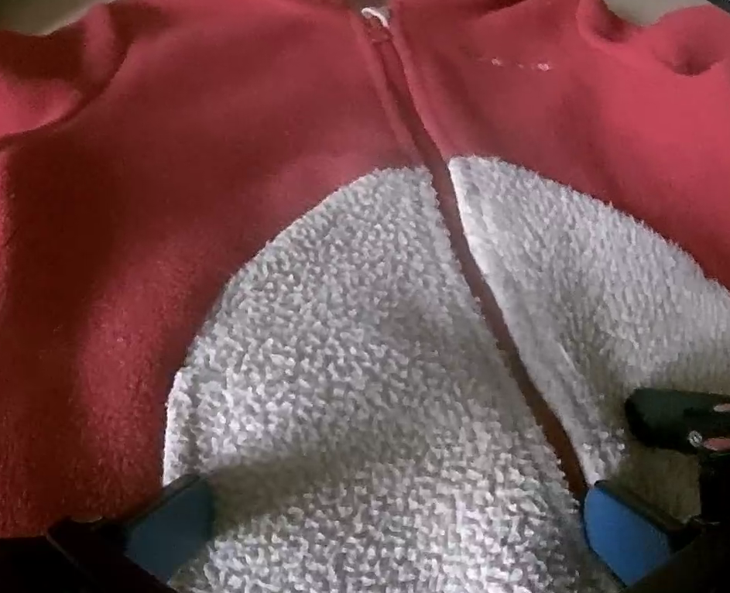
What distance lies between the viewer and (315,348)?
0.18 meters

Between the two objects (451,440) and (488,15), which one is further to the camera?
(488,15)

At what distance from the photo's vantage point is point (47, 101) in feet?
0.78

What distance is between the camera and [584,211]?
0.22 metres

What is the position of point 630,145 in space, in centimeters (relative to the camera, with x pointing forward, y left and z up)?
(26.4, -13.1, 7.8)

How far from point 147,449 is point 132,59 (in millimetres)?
198

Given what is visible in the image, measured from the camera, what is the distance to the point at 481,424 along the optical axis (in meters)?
0.17

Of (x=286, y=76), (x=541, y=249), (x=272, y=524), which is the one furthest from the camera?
(x=286, y=76)

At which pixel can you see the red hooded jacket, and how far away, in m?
(241,143), 0.235 m

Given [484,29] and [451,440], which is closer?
[451,440]

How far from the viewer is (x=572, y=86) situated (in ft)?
0.94

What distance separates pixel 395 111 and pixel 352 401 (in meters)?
0.14

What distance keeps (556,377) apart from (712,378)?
67 millimetres

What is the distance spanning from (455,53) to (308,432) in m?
0.22

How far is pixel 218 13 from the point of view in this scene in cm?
28.9

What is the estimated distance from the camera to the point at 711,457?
12.3 centimetres

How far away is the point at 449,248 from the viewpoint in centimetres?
20.8

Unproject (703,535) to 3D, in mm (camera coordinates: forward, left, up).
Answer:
(84, -59, -41)
